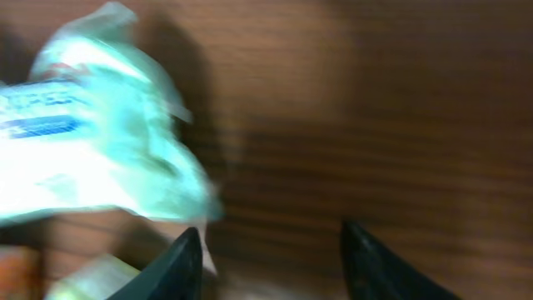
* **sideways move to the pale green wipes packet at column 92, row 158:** 5 centimeters left
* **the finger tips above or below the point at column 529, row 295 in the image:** Above
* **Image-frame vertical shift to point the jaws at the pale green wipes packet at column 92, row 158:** Up
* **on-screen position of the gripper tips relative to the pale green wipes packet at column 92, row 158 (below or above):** Below
